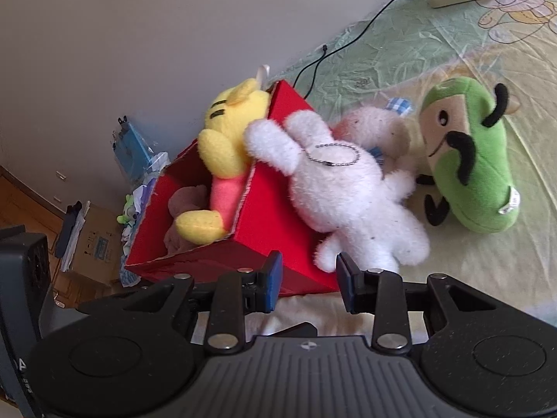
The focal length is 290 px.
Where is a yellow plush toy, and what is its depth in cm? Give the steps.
Location: (242, 104)
Endpoints: (199, 153), (249, 168)
Span in the image = sqrt((249 - 199)^2 + (168 - 153)^2) = 52 px
Physical span: about 4.4 cm
Depth = focal length * physical span / span in the image = 290 * 4.4 / 52 = 24.5 cm
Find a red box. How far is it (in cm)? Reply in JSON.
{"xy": [267, 225], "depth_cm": 22.2}
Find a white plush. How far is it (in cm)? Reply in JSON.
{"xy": [341, 193], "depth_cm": 20.9}
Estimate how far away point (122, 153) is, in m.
0.995
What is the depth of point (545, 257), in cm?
15.5
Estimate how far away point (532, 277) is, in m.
0.156
